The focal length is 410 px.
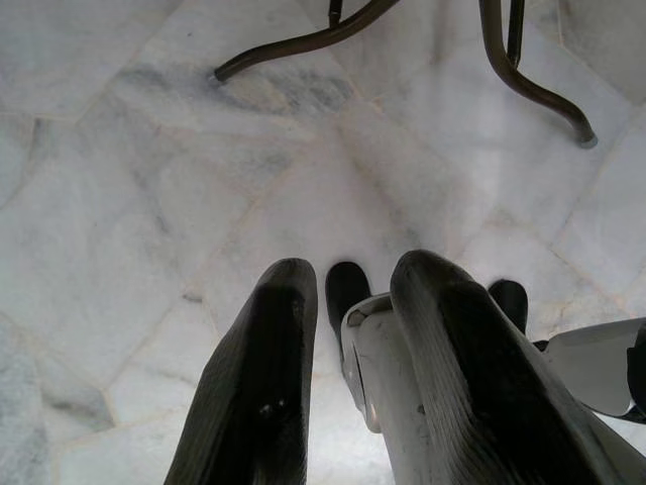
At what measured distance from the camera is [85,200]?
66.9 cm

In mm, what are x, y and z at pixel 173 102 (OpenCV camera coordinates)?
(-261, -235, 683)

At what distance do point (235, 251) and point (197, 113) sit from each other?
0.788ft

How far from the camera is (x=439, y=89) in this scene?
699 mm

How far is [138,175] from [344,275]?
0.378 m

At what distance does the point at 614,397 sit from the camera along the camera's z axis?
14.15 inches

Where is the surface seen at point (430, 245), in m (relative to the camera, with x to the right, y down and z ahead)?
(0.168, 0.004, 0.678)

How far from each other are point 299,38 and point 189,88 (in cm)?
22.8

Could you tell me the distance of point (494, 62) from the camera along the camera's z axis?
1.711ft

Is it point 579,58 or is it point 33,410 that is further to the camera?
point 579,58

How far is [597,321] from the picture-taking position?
680 mm

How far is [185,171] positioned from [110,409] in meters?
0.400

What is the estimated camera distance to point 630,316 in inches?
26.94

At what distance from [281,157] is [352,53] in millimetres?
219

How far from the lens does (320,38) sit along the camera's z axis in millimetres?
552

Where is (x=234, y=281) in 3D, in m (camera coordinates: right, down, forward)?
(-0.152, 0.062, 0.662)

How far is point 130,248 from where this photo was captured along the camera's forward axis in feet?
2.180

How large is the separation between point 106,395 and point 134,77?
525 mm

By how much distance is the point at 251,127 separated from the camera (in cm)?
68.1
